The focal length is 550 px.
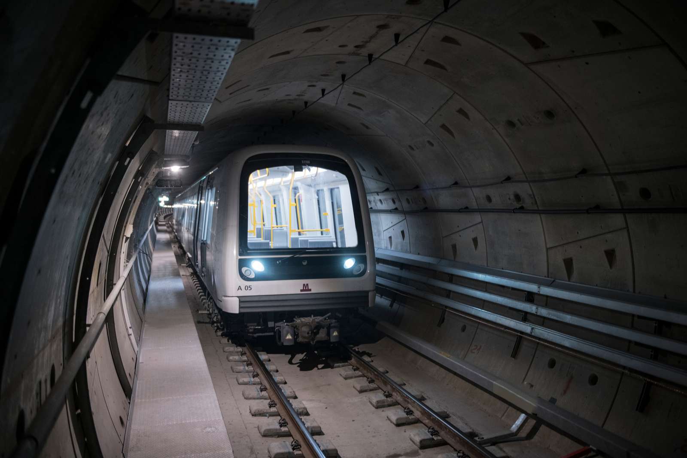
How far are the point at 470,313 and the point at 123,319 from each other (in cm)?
507

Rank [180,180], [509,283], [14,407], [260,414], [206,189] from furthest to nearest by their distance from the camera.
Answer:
1. [180,180]
2. [206,189]
3. [509,283]
4. [260,414]
5. [14,407]

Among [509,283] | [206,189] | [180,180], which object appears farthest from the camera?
[180,180]

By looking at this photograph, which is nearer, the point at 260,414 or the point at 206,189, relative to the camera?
the point at 260,414

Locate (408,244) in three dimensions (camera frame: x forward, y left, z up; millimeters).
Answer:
(11367, -1349, -310)

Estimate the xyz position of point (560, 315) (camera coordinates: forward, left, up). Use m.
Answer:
(6.34, -2.49, -0.99)

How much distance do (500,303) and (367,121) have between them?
4.27 meters

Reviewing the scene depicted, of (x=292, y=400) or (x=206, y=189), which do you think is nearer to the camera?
(x=292, y=400)

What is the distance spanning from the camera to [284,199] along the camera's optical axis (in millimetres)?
8047

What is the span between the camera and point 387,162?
1077 centimetres

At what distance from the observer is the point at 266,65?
717cm

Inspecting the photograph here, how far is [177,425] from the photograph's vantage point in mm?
4695

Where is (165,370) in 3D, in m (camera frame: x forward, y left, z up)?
(6.29, 2.02, -1.61)

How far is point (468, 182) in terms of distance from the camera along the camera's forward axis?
8.27m

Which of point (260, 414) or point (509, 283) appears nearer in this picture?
point (260, 414)

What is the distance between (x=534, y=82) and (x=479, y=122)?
1422 millimetres

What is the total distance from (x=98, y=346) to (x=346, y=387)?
10.8 feet

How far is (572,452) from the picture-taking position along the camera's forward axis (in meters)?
5.16

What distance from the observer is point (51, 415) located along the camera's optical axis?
267 cm

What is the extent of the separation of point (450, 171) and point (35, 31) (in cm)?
725

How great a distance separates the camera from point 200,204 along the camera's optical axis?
37.9 ft

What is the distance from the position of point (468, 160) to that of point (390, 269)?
14.3ft

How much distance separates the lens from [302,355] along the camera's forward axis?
29.5ft
